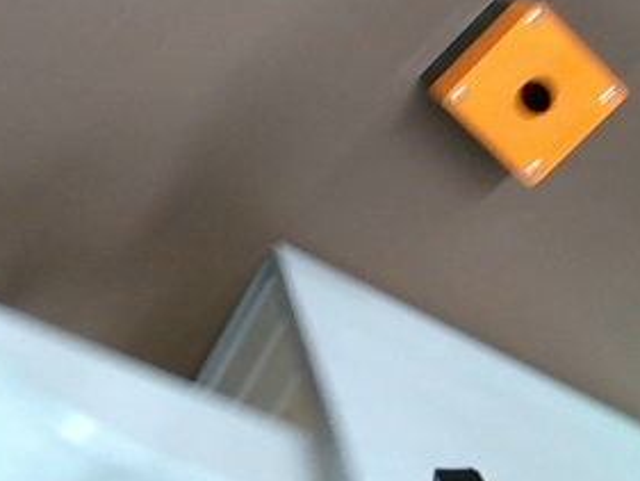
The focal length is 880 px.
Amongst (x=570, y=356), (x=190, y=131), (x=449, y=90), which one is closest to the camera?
(x=449, y=90)

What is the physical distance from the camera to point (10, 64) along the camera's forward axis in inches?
20.38

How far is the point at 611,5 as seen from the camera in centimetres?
55.4

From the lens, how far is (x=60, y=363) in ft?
1.065

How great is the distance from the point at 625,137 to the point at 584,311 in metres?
0.122

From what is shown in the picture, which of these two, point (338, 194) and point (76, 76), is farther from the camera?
point (338, 194)

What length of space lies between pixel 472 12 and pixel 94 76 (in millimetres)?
236

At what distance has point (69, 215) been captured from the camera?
556mm

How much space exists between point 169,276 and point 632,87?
12.61 inches

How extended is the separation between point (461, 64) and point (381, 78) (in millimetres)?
59

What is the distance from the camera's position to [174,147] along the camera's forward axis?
549mm

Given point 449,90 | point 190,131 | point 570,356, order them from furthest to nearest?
point 570,356
point 190,131
point 449,90

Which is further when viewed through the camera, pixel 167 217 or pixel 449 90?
pixel 167 217

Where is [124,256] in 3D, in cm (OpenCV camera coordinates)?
(-12.9, 1.0, 57.0)

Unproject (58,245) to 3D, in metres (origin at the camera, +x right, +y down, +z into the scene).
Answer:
(-0.170, 0.003, 0.562)

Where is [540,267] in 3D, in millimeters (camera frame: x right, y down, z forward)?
(146, 17, 611)

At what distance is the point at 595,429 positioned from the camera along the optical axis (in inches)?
22.83

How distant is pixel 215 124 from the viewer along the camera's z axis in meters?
0.547

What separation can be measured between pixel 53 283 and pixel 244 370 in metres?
0.151

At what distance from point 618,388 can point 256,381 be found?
0.972ft

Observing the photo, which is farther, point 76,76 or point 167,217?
point 167,217

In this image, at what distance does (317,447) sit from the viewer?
0.367 m

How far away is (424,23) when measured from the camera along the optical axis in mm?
542
